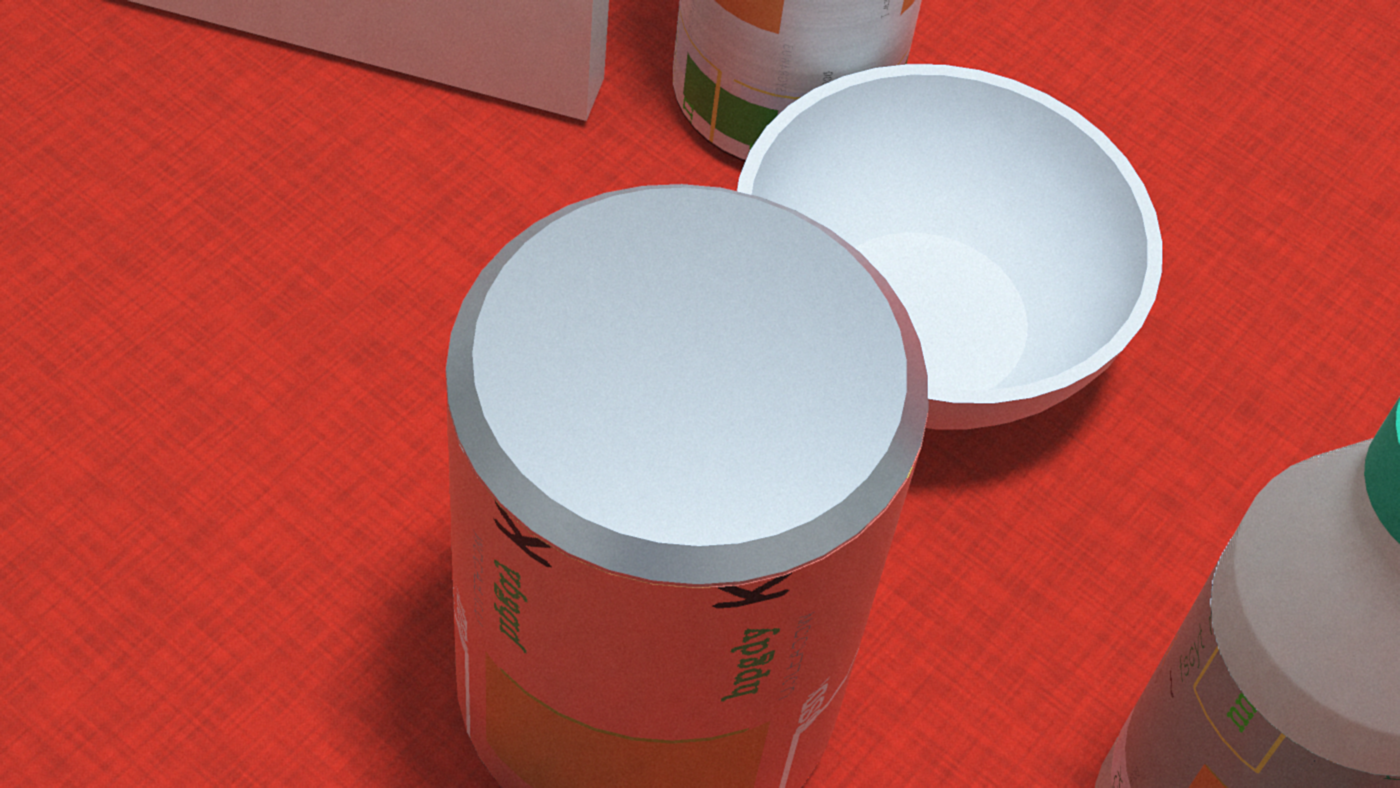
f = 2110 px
the bowl at column 975, row 226 observed depth:
47 cm
the point at column 754, row 187-the point at column 827, row 390 closer to camera:
the point at column 827, row 390
the can at column 672, row 489 camera range:
31 cm
depth order the point at column 448, row 378 vs the point at column 1115, row 630 - farther:
the point at column 1115, row 630
estimated depth of the point at column 1319, row 735:
32 cm
3D dist the point at column 923, row 691 to the point at column 448, row 378:
14 cm
d(the can at column 672, row 489, the point at column 827, row 390):
3 cm
the point at column 923, row 691 depth value:
41 cm
